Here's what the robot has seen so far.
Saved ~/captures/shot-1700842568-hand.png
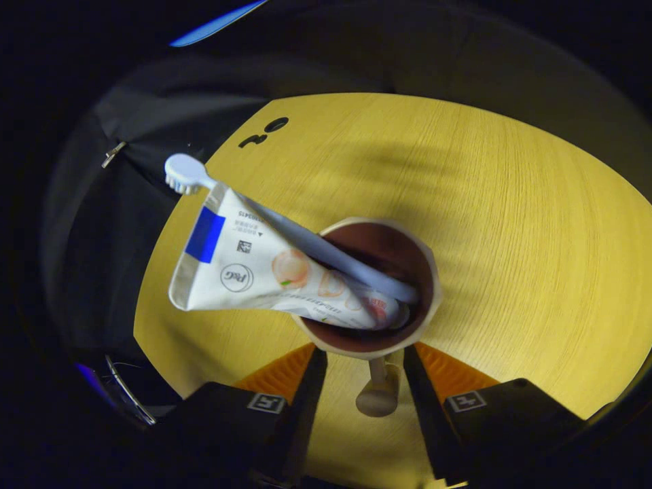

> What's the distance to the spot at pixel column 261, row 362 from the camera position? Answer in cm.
21.9
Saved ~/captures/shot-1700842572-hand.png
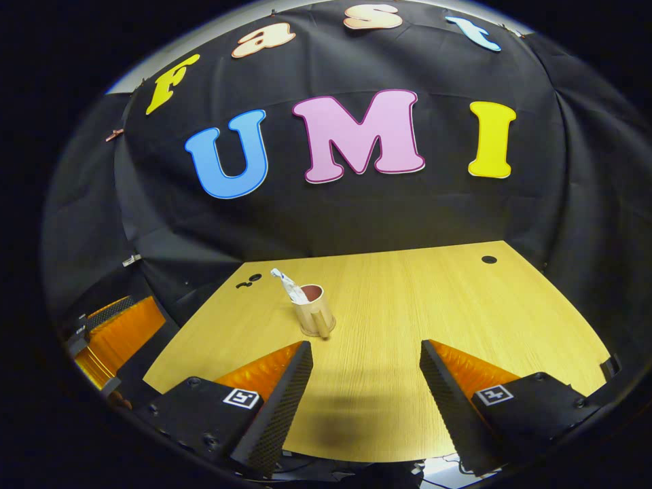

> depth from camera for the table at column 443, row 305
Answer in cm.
44.4
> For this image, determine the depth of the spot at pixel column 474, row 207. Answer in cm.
61.1
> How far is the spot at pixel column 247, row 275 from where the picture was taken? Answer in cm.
85.1
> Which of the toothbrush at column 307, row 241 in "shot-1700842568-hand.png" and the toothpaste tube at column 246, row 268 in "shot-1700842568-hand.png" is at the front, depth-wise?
toothpaste tube
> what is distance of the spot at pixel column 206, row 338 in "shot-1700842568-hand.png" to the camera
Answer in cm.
25.8
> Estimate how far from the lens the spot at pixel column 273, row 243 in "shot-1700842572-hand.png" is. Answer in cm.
83.1
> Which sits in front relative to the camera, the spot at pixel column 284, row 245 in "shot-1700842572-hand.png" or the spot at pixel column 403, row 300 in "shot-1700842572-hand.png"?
spot at pixel column 403, row 300 in "shot-1700842572-hand.png"
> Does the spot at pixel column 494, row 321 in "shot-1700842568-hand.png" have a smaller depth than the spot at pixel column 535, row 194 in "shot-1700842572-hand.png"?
Yes
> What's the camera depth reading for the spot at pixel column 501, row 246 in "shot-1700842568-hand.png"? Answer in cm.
17.4
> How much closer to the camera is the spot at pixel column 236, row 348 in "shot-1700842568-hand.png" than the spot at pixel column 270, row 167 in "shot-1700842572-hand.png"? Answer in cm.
38.6
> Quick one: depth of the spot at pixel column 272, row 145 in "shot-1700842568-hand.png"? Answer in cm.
35.8
